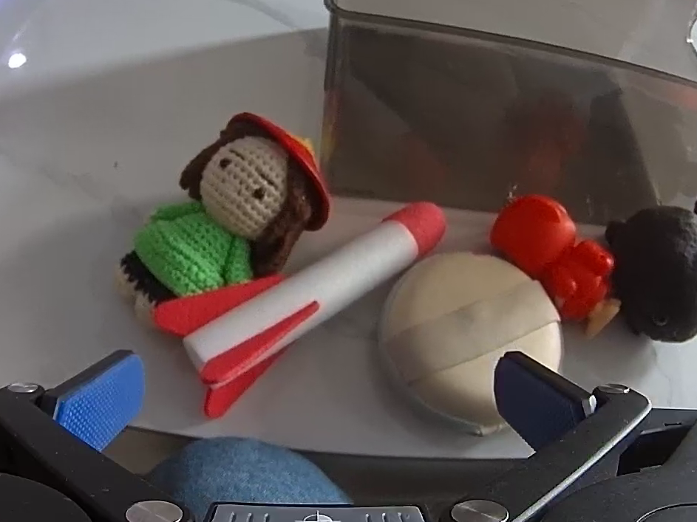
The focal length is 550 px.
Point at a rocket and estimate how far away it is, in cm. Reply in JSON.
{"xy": [239, 328], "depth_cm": 26.2}
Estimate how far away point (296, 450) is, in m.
0.268
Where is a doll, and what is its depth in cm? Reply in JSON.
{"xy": [255, 188], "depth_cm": 28.7}
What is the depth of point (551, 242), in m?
0.300
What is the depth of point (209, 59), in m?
0.426
